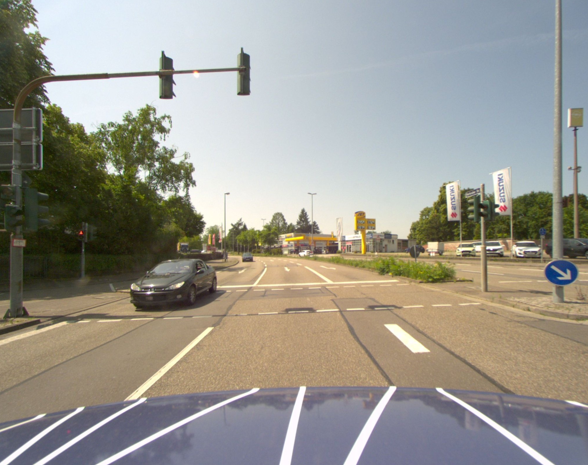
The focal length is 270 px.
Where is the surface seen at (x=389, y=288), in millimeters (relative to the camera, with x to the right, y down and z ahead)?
(3969, 2317, 10649)

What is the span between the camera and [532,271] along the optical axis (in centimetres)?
1479

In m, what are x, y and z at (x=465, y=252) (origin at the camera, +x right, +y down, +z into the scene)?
(17.68, 2.06, 26.51)

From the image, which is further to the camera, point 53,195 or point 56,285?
point 53,195

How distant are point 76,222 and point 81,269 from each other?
295 cm

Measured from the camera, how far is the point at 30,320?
23.7 feet

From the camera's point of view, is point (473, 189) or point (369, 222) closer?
point (369, 222)

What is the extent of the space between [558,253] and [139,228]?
1332 inches

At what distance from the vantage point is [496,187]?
75.6ft

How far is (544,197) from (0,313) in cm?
10723

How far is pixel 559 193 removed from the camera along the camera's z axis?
7817 centimetres

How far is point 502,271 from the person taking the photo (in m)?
15.2

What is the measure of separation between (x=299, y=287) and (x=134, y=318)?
6.38 metres

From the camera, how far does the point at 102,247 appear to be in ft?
60.2

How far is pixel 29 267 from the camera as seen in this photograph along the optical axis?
15.7 metres

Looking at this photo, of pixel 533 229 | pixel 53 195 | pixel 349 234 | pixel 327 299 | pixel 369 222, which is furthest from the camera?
pixel 533 229

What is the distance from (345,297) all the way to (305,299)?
4.44 ft

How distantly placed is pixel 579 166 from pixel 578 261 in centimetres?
1169

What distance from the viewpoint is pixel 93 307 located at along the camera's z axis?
338 inches

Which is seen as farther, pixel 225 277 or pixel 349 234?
pixel 349 234

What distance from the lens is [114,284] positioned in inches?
620

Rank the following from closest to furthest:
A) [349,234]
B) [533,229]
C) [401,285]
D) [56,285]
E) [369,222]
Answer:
[401,285]
[56,285]
[369,222]
[349,234]
[533,229]

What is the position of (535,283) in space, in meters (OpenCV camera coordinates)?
(10.02, 2.11, 10.49)
